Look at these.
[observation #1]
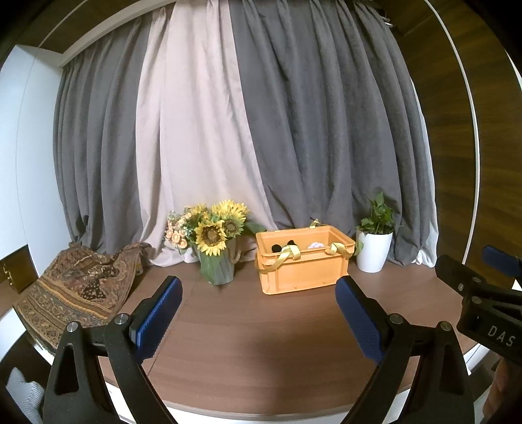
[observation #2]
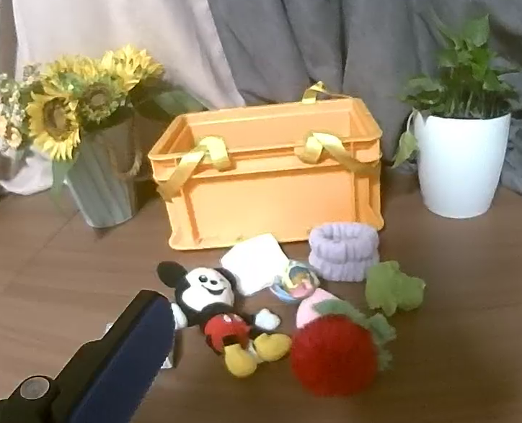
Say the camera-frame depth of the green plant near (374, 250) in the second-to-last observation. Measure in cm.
58.9
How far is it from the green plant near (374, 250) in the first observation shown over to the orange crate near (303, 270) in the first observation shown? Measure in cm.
26.0
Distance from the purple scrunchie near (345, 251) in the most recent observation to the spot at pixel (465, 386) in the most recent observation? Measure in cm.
19.8
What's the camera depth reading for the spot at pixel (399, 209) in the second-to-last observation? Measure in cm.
63.0
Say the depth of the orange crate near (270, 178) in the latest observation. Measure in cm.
54.5
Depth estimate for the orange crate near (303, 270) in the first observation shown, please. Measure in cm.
56.7
